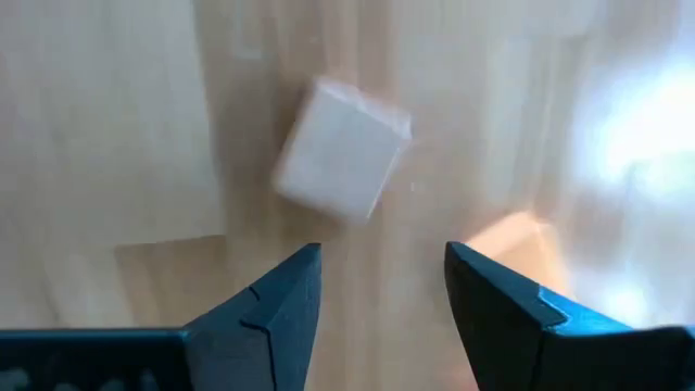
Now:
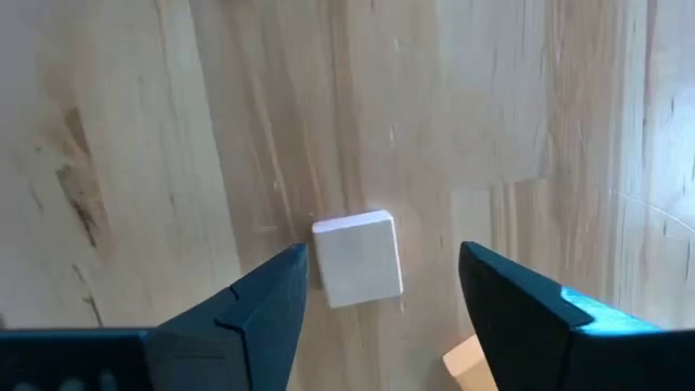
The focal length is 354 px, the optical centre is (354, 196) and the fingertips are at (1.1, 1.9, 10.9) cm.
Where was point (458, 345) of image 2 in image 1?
[492, 226]
